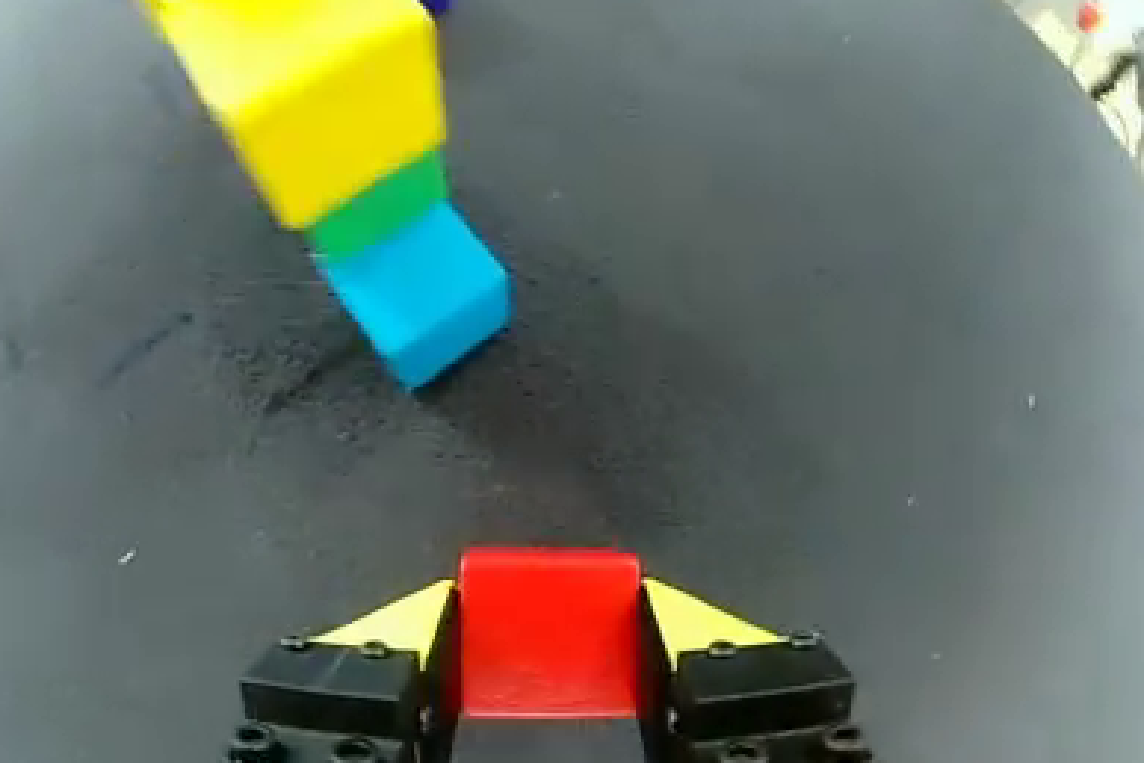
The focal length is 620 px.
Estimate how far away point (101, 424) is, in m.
0.141
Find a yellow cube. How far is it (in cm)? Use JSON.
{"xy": [302, 45], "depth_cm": 7.0}
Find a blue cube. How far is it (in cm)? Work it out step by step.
Pixel: (430, 294)
Opposite edges: (360, 329), (480, 243)
Apparent span = √((480 − 360)² + (329 − 243)²) = 148 px
Actual span ≈ 3.1 cm
Depth = focal length × actual span ÷ apparent span = 620 × 3.1 ÷ 148 = 13.0 cm
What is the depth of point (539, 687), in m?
0.098
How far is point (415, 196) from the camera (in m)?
0.121
